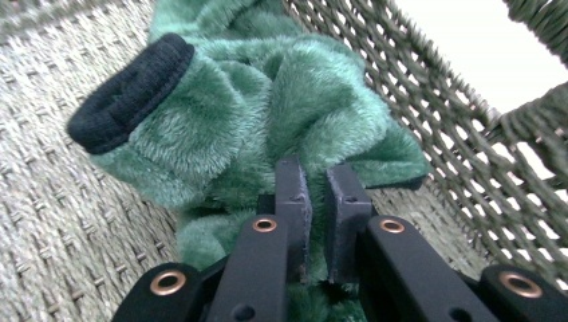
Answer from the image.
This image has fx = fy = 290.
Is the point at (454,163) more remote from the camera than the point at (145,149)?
Yep
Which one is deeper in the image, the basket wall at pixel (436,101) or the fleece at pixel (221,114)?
The basket wall
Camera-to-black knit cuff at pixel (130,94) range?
9.4cm
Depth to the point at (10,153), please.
15.6cm
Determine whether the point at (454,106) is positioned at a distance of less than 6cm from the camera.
Nope
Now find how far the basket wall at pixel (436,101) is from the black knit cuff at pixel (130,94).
13.4cm
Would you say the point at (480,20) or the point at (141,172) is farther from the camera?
The point at (480,20)
